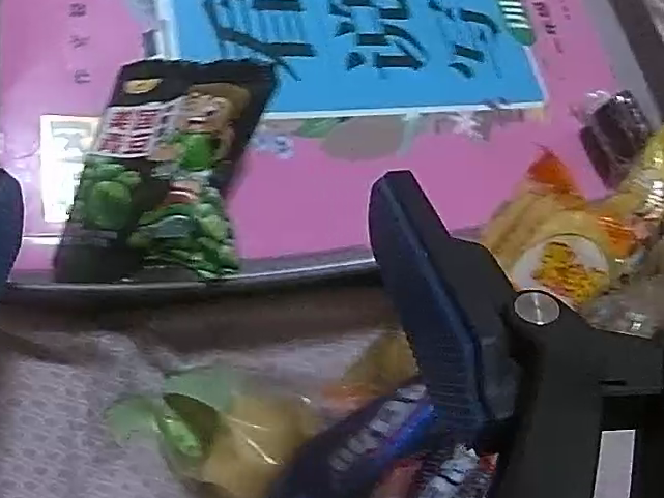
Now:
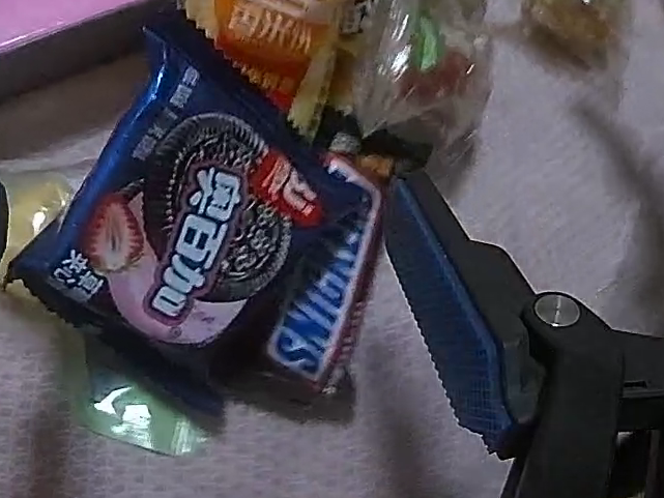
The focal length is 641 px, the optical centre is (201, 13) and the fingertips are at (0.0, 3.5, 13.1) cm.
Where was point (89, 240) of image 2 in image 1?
[369, 494]
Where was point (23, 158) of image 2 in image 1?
[249, 356]
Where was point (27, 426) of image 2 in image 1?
out of view
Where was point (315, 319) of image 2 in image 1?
out of view
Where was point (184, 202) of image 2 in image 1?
[439, 466]
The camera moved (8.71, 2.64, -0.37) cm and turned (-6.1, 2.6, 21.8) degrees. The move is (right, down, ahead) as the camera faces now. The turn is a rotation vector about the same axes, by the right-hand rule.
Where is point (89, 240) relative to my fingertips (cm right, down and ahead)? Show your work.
Match in image 1: (369, 494)
Lens distortion: too large to triangulate
Depth ≈ 12.1 cm
Right of the camera ≈ -2.2 cm
Down from the camera ≈ 4.5 cm
Offset = (right, down, depth) - fingertips = (-2.2, 4.5, 12.1) - (0.0, 3.5, 13.1) = (-2.2, 1.0, -1.0) cm
Between the fingers? maybe
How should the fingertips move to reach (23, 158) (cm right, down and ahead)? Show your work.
Match in image 1: (249, 356)
Lens distortion: too large to triangulate
Depth ≈ 17.4 cm
Right of the camera ≈ -5.1 cm
Down from the camera ≈ 4.1 cm
Offset = (right, down, depth) - fingertips = (-5.1, 4.1, 17.4) - (0.0, 3.5, 13.1) = (-5.1, 0.6, 4.3) cm
Between the fingers? no
